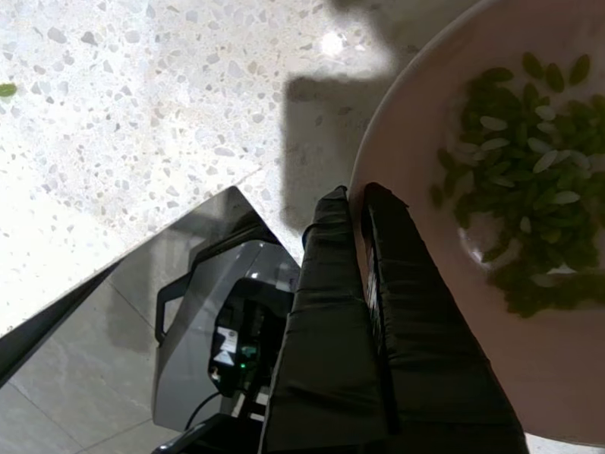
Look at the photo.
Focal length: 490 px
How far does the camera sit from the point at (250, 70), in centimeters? 15 centimeters
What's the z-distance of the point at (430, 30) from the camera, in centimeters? 14 centimeters
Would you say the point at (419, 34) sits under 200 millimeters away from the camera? yes
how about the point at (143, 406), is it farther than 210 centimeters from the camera no
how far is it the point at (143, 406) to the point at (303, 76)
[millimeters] 1521 millimeters
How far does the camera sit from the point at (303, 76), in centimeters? 15 centimeters
